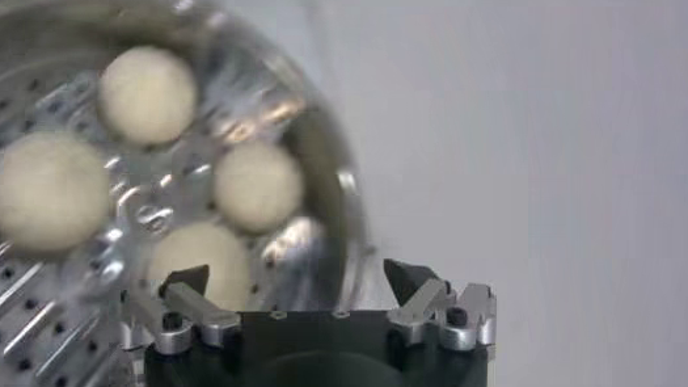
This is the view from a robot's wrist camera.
Set the gripper width for the baozi: how wide is it?
That'd be about 7.2 cm.
Checking: how far is the baozi from my camera right now?
Its depth is about 31.7 cm.
